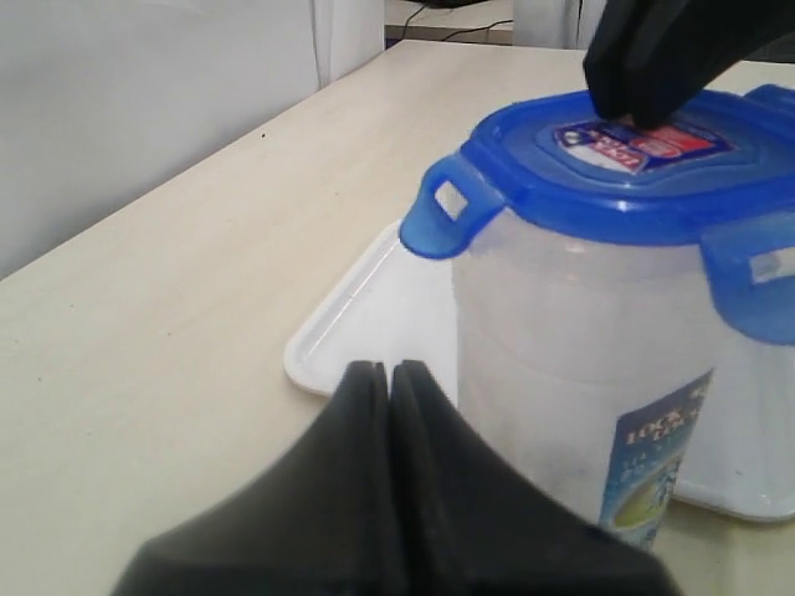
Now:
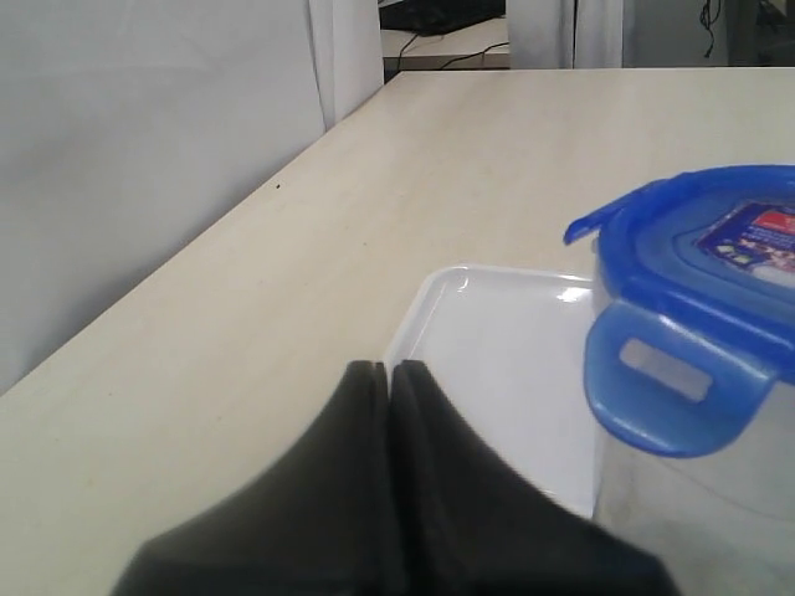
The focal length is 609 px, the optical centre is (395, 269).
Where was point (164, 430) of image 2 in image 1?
[119, 339]
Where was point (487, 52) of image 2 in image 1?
[493, 28]
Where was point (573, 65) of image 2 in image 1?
[575, 47]
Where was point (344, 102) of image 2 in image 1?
[341, 63]
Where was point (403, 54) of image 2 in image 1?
[409, 23]
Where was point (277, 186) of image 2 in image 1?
[262, 135]
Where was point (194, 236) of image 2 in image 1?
[176, 175]
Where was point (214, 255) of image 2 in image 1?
[192, 192]
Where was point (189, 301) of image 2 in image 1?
[161, 230]
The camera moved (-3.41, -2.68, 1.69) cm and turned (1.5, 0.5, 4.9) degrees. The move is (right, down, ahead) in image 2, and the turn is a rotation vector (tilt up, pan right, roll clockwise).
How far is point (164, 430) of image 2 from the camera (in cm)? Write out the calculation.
Same point in image 1: (119, 339)
Lens distortion: small
Corrected for the turn = (119, 339) rotated by (-1.5, -0.5, -4.9) degrees = (119, 379)
Disparity in y = 379 - 430 = -51 px
Pixels from centre = 379 - 269 = 110 px
Depth = (focal length × move down - pixels from centre × move ahead) / disparity = (609 × (-2.68) - 110 × 1.69) / (-51) = (-1632.12 - 185.9) / (-51) = -1818.02 / (-51) = 35.6 cm
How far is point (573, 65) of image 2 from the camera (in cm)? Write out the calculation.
Same point in image 1: (575, 47)
Lens distortion: small
Corrected for the turn = (575, 47) rotated by (-1.5, -0.5, -4.9) degrees = (549, 51)
Disparity in x = 549 - 573 = -24 px
Pixels from centre = 549 - 395 = 154 px
Depth = (focal length × move right - pixels from centre × move ahead) / disparity = (609 × (-3.41) - 154 × 1.69) / (-24) = (-2076.69 - 260.26) / (-24) = -2336.95 / (-24) = 97.4 cm
